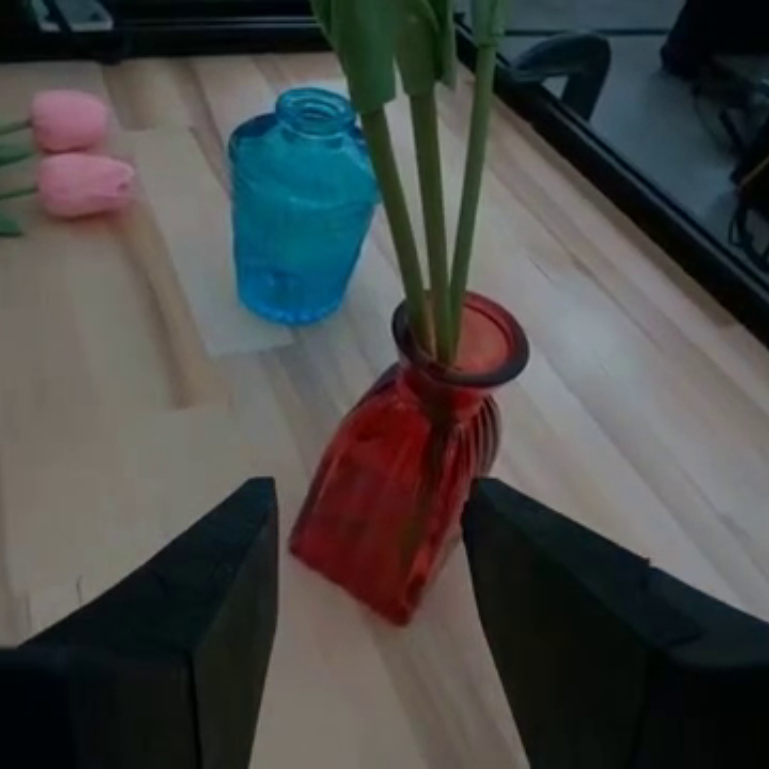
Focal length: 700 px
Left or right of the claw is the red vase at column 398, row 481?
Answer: Right.
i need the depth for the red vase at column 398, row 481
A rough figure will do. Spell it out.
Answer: Two hundred six millimetres.
